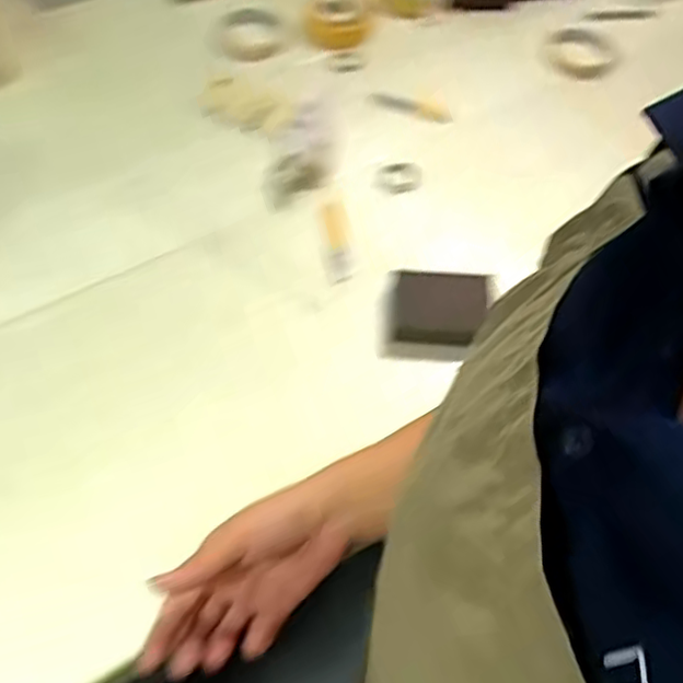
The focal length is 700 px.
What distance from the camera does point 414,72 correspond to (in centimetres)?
79.7

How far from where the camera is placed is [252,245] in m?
0.704

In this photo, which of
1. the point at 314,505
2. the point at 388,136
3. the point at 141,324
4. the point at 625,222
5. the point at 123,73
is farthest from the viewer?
the point at 123,73

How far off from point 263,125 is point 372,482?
0.470 metres

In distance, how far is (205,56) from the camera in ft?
2.841

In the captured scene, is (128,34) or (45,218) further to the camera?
(128,34)

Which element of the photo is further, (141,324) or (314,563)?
(141,324)

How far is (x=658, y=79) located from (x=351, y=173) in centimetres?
40.7

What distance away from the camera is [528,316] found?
10.70 inches

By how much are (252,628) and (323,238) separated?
0.394 m

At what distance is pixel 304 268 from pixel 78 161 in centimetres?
32.7

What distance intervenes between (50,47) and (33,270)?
0.849 feet

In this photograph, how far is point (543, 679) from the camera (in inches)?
7.23

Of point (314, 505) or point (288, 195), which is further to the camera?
point (288, 195)

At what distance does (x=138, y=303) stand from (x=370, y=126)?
1.011 ft

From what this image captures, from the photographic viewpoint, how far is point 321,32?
817 millimetres

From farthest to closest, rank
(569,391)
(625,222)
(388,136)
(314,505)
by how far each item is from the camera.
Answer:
(388,136) → (314,505) → (625,222) → (569,391)

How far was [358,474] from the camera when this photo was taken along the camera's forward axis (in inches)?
17.15

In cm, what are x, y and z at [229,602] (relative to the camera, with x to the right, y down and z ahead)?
(-7.0, 16.3, 44.0)

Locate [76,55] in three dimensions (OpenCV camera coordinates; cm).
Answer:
(-29.6, -31.9, 78.3)

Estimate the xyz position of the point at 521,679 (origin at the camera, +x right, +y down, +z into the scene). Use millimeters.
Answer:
(49, 92, 191)

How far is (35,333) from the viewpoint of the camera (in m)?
0.660

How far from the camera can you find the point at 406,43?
2.691 ft
